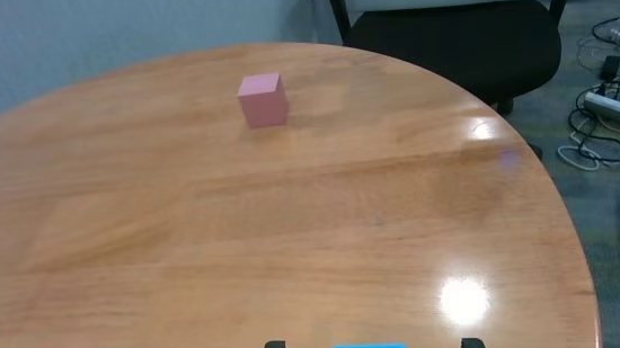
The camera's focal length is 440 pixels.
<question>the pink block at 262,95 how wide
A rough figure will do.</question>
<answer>0.04 m</answer>
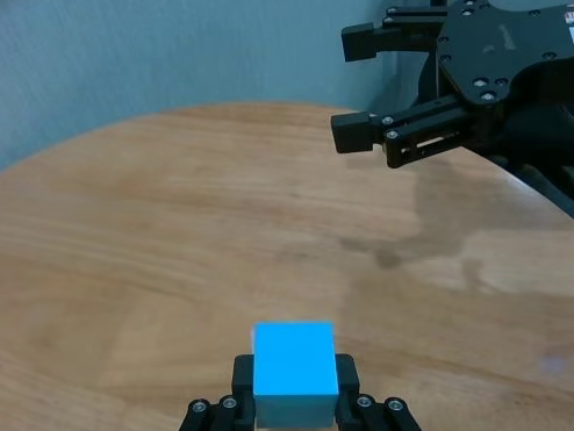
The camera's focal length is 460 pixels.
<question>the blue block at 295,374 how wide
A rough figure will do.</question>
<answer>0.03 m</answer>
